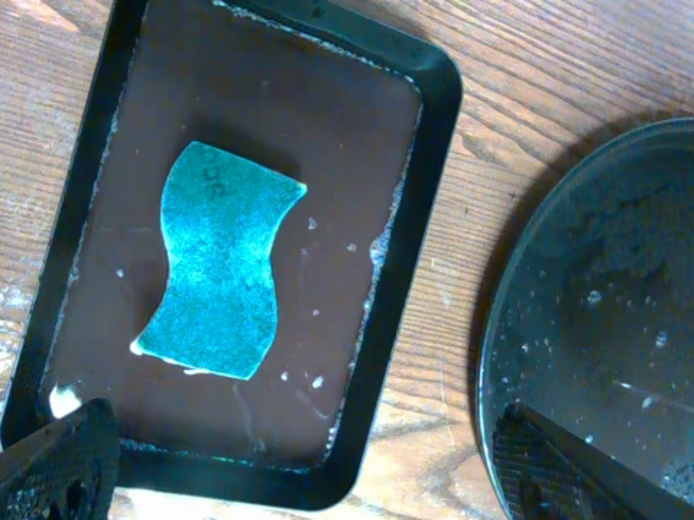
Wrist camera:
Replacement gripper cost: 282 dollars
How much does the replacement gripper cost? The replacement gripper costs 282 dollars.
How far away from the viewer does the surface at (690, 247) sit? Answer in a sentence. The estimated depth of the surface at (690, 247) from the camera is 15.4 in.
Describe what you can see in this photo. A wooden surface holds a dark rectangular tray with a wavy-edged blue-green sponge lying in it. To the right is part of a dark round dish or pan, speckled with light spots. Dark gripper fingers show at the bottom corners.
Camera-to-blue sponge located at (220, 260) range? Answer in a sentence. The camera's distance to the blue sponge located at (220, 260) comes out to 9.8 in.
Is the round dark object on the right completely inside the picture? No, it is cut off by the edge of the picture.
